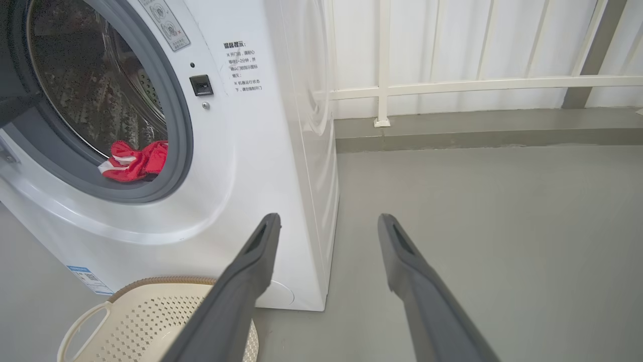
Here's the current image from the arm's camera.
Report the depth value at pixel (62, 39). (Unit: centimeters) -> roughly 45.5 centimeters
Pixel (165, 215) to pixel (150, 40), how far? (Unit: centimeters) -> roughly 26.4 centimeters
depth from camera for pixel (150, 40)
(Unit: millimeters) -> roughly 257 millimeters
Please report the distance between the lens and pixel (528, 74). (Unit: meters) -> roughly 0.956 meters
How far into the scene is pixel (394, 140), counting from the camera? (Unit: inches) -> roughly 41.4 inches
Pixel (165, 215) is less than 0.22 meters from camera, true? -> no
